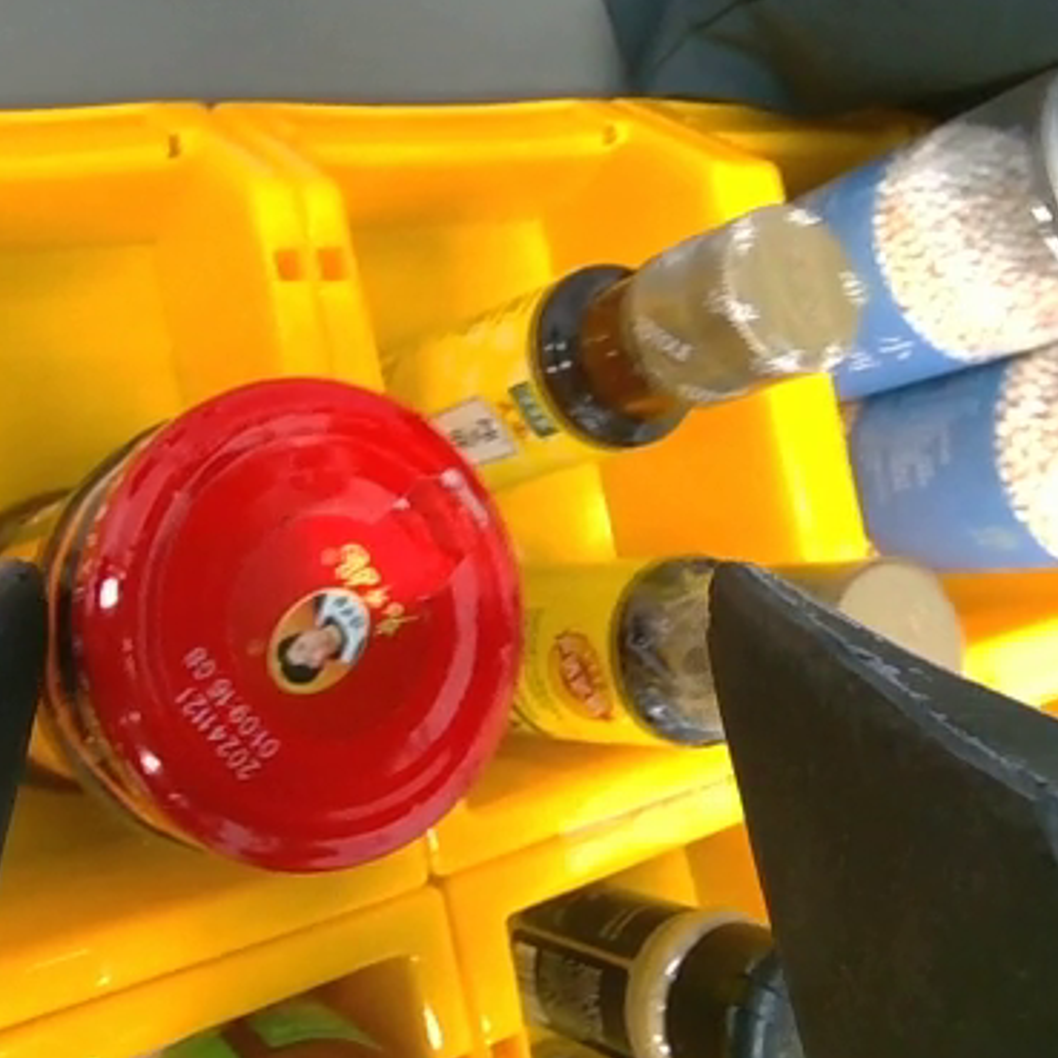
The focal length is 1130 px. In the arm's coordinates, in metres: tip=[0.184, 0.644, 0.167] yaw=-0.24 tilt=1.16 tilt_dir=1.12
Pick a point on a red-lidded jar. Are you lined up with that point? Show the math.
Red-lidded jar: at (285, 583)
Spot straight below the gripper: (376, 580)
Gap right in the picture ≈ -0.016 m
Gap up in the picture ≈ -0.002 m
Picture right, in the arm's axes = (cos(yaw), sin(yaw)) = (cos(-0.24), sin(-0.24)) = (0.971, -0.238)
Picture up, in the arm's axes = (-sin(yaw), cos(yaw)) = (0.238, 0.971)
Move = gap right · picture right + gap up · picture up = -0.016 · (0.971, -0.238) + (-0.002) · (0.238, 0.971) = (-0.016, 0.002) m
Target = tip + move = (0.184, 0.644) + (-0.016, 0.002) = (0.168, 0.646) m
Length of the move = √((-0.016)² + 0.002²) = 0.016 m
Lined up (within 0.02 m)? 0.016 < 0.02, so yes
